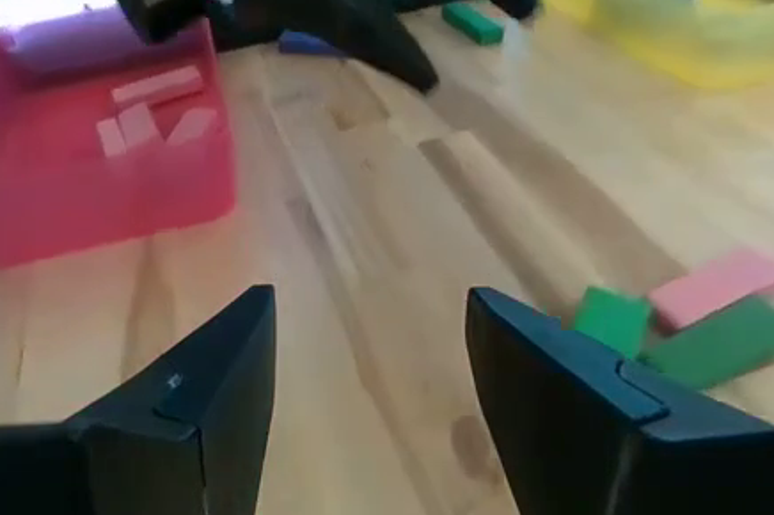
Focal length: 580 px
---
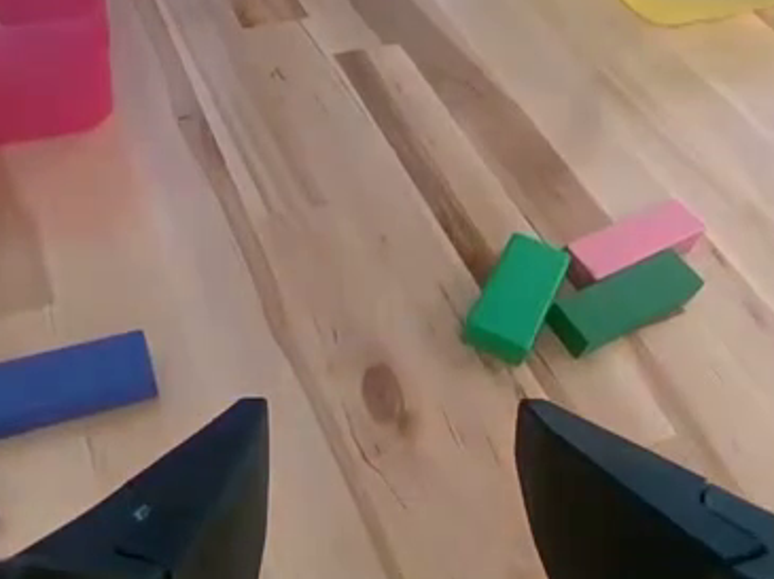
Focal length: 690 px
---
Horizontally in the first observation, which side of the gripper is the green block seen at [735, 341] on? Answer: Right
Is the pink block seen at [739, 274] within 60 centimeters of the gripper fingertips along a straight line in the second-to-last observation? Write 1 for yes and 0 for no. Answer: 1
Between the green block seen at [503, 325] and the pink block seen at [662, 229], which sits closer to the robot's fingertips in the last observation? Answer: The green block
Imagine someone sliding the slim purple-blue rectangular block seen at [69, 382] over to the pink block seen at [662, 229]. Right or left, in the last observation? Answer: Right
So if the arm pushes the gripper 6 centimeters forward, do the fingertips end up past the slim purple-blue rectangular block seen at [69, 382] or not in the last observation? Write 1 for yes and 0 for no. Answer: 0
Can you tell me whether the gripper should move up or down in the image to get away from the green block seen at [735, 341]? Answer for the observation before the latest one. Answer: Up
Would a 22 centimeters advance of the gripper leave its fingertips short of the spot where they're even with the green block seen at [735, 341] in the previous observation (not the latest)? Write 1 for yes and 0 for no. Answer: 0
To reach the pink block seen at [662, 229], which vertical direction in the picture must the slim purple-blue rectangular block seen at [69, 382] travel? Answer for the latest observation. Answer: Up
